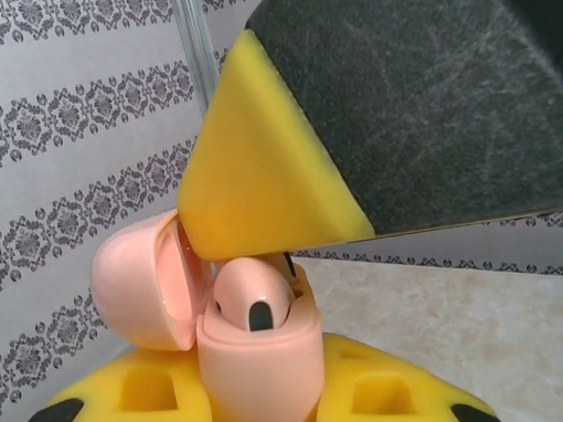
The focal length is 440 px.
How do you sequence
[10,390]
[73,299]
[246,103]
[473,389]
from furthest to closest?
[73,299], [10,390], [473,389], [246,103]

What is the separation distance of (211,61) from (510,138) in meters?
0.777

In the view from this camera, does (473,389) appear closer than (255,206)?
No

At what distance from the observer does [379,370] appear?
0.073 meters

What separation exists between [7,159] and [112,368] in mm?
535

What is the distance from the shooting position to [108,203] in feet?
2.070

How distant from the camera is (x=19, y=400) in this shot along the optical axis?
51.9 centimetres

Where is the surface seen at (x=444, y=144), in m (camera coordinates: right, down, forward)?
(0.021, -0.009, 0.056)

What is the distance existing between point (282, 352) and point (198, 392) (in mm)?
15

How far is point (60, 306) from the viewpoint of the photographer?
56.6cm

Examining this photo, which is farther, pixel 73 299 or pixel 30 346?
pixel 73 299

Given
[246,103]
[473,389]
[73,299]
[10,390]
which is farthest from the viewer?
[73,299]

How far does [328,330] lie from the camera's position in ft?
1.908

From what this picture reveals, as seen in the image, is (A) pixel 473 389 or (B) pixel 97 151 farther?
(B) pixel 97 151

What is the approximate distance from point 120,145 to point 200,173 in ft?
2.042

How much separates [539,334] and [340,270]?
11.45 inches

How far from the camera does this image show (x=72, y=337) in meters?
0.580

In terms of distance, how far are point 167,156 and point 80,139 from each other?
0.166m

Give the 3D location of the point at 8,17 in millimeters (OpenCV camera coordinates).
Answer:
(-331, -235, 500)

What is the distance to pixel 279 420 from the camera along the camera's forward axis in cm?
6.5

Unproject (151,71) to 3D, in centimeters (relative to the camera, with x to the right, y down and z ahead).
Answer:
(-21.3, -22.9, 69.7)

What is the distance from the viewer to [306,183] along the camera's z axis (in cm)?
6.0

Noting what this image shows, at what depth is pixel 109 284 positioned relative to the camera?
0.225 feet
